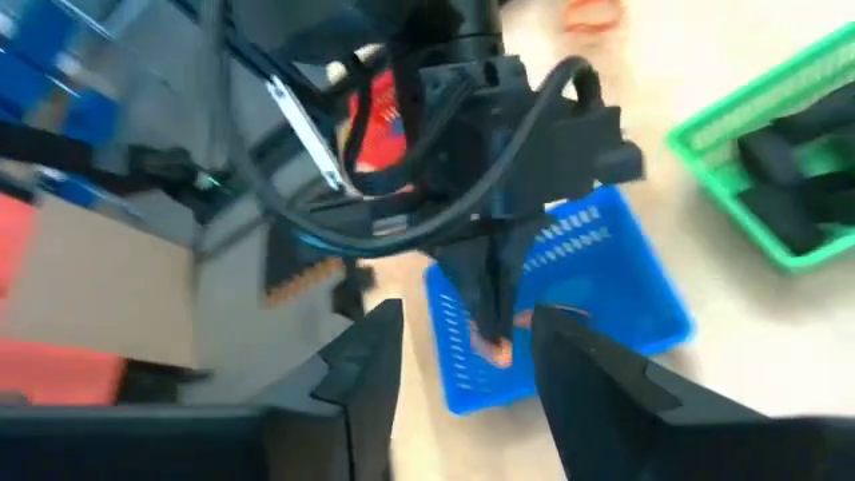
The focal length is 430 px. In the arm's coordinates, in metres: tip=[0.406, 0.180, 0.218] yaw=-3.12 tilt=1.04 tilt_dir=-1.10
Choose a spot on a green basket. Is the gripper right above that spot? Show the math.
Green basket: pixel (791, 87)
Going straight down, the gripper lands at: (662, 423)
Gap right in the image ≈ 0.127 m
Gap up in the image ≈ 0.182 m
Image right, in the arm's axes = (cos(yaw), sin(yaw)) = (cos(-3.12), sin(-3.12)) = (-1.000, -0.022)
Image up, in the arm's axes = (-sin(yaw), cos(yaw)) = (0.022, -1.000)
Move = gap right · image right + gap up · image up = 0.127 · (-1.000, -0.022) + 0.182 · (0.022, -1.000) = (-0.123, -0.185) m
Goal = tip + move = (0.406, 0.180) + (-0.123, -0.185) = (0.283, -0.005) m
Distance to move = √((-0.123)² + (-0.185)²) = 0.222 m
Lined up (within 0.02 m)? 0.222 ≥ 0.02, so no
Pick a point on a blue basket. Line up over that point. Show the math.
Blue basket: pixel (595, 273)
Going straight down, the gripper lands at: (662, 423)
Gap right in the image ≈ -0.019 m
Gap up in the image ≈ 0.106 m
Image right, in the arm's axes = (cos(yaw), sin(yaw)) = (cos(-3.12), sin(-3.12)) = (-1.000, -0.022)
Image up, in the arm's axes = (-sin(yaw), cos(yaw)) = (0.022, -1.000)
Move = gap right · image right + gap up · image up = -0.019 · (-1.000, -0.022) + 0.106 · (0.022, -1.000) = (0.021, -0.106) m
Goal = tip + move = (0.406, 0.180) + (0.021, -0.106) = (0.427, 0.074) m
Distance to move = √(0.021² + (-0.106)²) = 0.108 m
Lined up before moving (within 0.02 m)? 0.108 ≥ 0.02, so no
